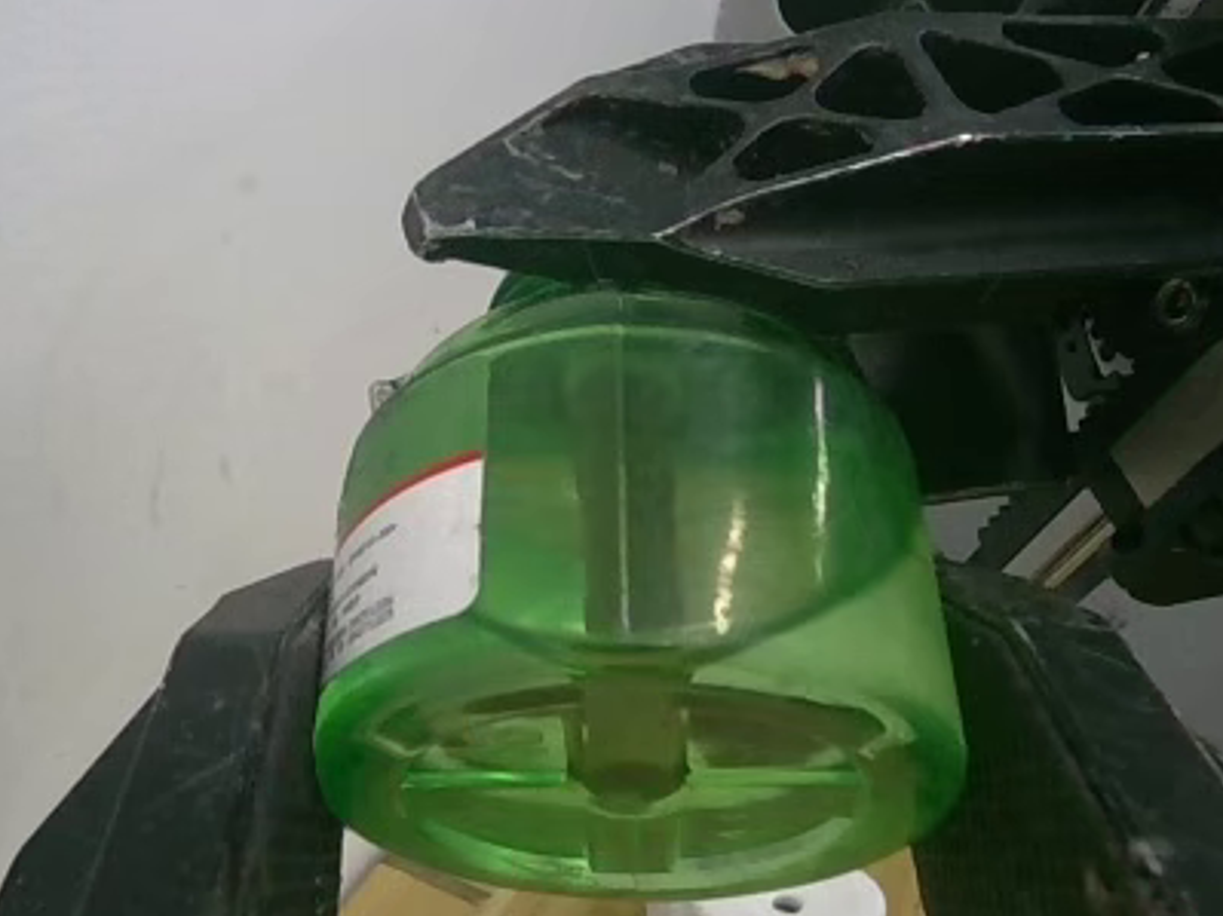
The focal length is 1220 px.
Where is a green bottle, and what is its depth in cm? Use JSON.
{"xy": [639, 644], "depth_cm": 6.7}
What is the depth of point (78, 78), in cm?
29.2
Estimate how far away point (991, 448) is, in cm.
12.1
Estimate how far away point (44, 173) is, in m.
0.285
